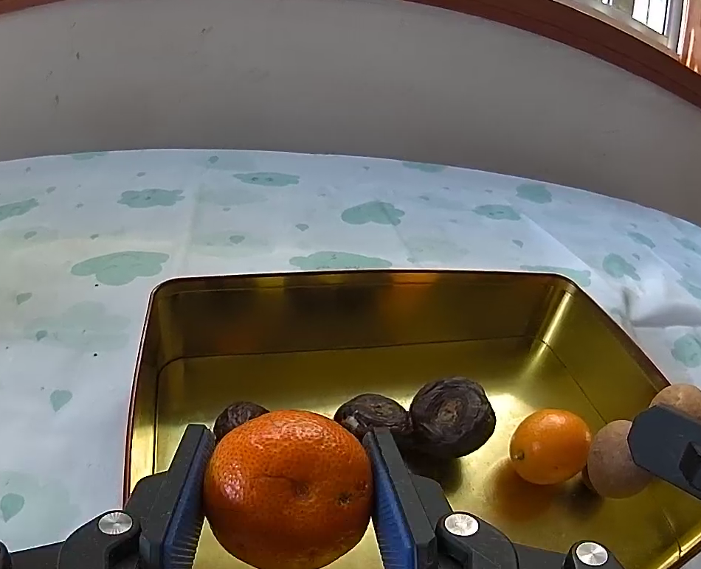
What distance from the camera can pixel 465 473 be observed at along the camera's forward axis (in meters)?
0.19

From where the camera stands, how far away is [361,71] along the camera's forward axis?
1.944 feet

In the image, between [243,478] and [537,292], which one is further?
[537,292]

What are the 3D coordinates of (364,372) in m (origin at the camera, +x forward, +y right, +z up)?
(0.231, 0.007, -0.045)

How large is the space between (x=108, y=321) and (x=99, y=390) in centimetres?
5.6

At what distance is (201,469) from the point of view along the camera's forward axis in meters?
0.10

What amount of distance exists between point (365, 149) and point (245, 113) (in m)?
0.18

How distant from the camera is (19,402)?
0.17 m

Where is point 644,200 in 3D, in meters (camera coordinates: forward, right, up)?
(0.760, 0.593, 0.177)

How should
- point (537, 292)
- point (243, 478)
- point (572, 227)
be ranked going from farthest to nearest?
point (572, 227) → point (537, 292) → point (243, 478)

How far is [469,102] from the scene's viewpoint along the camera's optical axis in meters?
0.63

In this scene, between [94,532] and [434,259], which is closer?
[94,532]

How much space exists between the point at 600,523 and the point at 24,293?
1.175 ft

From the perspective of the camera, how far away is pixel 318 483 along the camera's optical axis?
92 millimetres

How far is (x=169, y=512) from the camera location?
0.07 m

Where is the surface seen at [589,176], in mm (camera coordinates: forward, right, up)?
(720, 432, 197)

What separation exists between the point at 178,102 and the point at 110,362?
48.7 centimetres

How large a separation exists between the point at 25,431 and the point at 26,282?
0.452 feet

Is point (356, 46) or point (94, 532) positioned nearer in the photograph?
point (94, 532)

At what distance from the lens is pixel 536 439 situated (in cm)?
17.6

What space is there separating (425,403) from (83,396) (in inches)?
6.32

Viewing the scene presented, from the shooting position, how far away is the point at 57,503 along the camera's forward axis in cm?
13.6

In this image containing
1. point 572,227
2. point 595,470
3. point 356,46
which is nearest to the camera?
point 595,470
